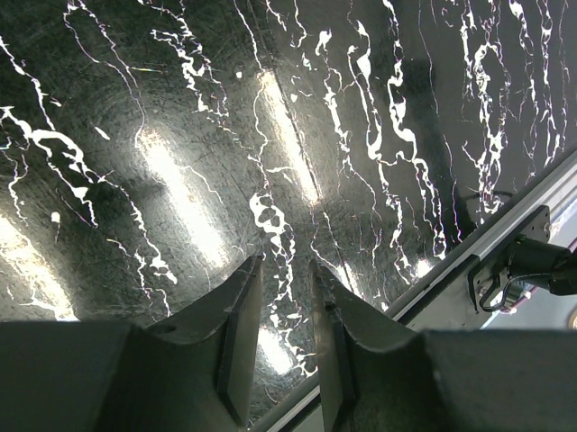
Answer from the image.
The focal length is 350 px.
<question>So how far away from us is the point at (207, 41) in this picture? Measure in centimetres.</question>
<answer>23.9 cm</answer>
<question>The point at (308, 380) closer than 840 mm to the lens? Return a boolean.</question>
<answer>True</answer>
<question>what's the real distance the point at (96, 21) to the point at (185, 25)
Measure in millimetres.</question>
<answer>53 mm</answer>
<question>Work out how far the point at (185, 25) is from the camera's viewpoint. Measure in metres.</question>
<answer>0.230 m</answer>
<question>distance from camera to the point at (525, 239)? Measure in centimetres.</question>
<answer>50.3 cm</answer>
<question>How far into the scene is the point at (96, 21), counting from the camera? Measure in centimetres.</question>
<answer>20.4 cm</answer>
